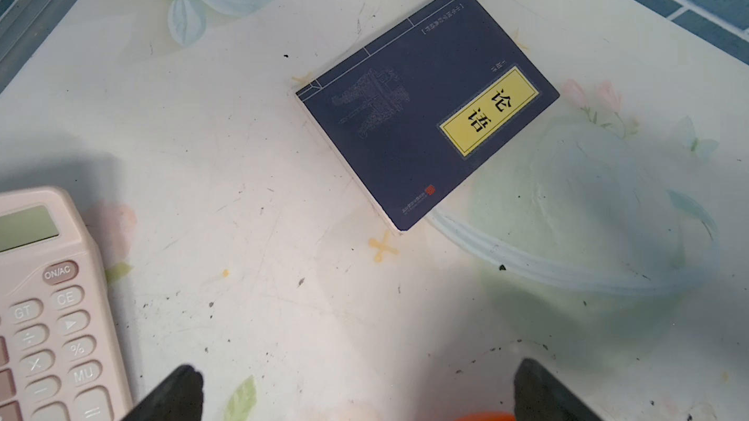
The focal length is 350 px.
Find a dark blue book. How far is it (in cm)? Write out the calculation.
Position in the image: (425, 102)
Opposite edges: (377, 38), (480, 164)
Size in pixels = √((480 - 377)² + (164 - 38)²) = 163 px
True size ≈ 12.8 cm
Depth = focal length × true size / size in pixels = 350 × 12.8 / 163 = 27.5 cm
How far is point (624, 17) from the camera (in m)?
0.351
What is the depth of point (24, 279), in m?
0.199
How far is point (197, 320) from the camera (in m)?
0.230
